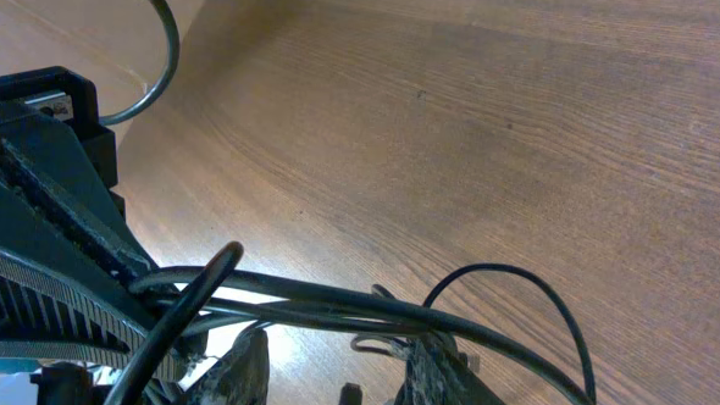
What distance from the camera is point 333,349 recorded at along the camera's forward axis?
16.23 inches

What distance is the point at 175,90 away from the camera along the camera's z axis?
0.807 metres

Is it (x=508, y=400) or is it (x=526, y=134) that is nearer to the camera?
(x=508, y=400)

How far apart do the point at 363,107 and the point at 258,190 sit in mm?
189

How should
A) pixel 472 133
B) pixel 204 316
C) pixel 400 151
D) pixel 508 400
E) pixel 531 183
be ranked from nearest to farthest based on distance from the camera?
1. pixel 204 316
2. pixel 508 400
3. pixel 531 183
4. pixel 472 133
5. pixel 400 151

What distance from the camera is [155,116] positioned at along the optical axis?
0.815 m

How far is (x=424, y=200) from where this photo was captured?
1.356 feet

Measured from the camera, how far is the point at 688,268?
0.934 ft

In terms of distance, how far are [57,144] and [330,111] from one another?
440 mm

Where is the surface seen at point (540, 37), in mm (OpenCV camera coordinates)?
(181, -167, 405)

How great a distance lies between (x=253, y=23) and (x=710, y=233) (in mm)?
714

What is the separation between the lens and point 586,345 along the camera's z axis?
300 mm

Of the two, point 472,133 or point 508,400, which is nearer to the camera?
point 508,400

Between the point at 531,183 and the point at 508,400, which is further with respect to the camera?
the point at 531,183

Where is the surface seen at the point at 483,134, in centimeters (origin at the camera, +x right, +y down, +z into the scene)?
(12.4, -6.8, 40.2)

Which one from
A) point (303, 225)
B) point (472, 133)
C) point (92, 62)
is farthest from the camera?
point (92, 62)

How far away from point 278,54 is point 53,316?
1.982 feet

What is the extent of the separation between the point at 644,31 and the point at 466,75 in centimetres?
15.7

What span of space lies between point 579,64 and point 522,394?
0.972 feet

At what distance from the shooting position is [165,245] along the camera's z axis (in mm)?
639

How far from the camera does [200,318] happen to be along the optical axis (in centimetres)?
9.9

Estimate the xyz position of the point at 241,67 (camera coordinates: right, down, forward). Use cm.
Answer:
(-21.2, -24.0, 69.5)

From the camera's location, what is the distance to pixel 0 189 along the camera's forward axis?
95mm
